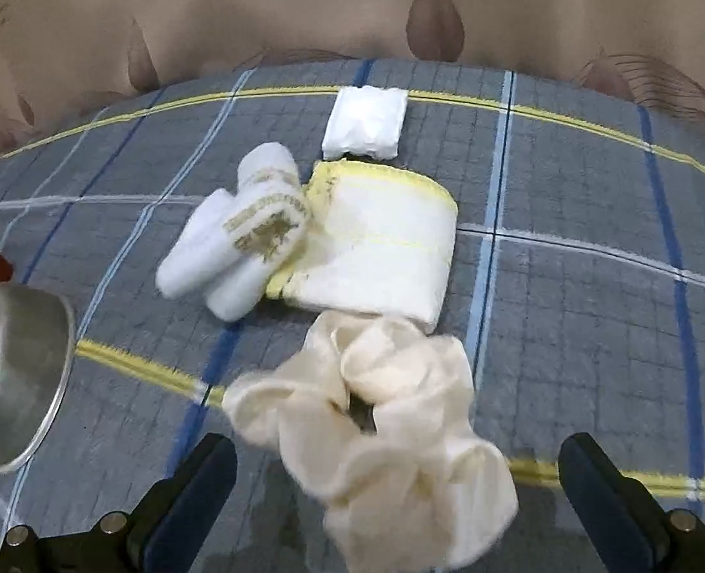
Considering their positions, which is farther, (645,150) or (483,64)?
(483,64)

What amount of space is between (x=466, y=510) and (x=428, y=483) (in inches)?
0.56

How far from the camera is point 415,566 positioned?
0.315 feet

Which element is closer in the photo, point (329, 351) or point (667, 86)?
point (329, 351)

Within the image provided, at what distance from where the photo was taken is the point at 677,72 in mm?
193

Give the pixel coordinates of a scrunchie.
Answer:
(393, 453)

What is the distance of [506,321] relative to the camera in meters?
0.156

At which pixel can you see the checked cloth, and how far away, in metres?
(658, 337), 0.138 metres

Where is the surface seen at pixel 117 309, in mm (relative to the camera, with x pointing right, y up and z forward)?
(-130, -10, 191)

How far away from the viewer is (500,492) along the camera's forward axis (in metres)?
0.101

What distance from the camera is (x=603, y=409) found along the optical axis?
0.414 ft

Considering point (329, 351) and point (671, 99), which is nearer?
point (329, 351)

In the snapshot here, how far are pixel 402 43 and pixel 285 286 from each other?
0.230 meters

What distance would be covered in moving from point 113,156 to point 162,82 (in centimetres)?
10.0

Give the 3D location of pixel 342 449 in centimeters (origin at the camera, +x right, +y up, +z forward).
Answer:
(-0.4, -4.5, 10.3)

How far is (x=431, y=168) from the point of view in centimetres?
21.5

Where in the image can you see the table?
(690, 350)

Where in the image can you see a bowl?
[4, 375]

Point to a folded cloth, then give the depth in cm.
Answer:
(381, 253), 15.6 cm

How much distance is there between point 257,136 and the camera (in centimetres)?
25.9

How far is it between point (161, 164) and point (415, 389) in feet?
0.831

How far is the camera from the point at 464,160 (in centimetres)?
21.6

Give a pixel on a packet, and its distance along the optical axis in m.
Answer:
(365,123), 0.221 m
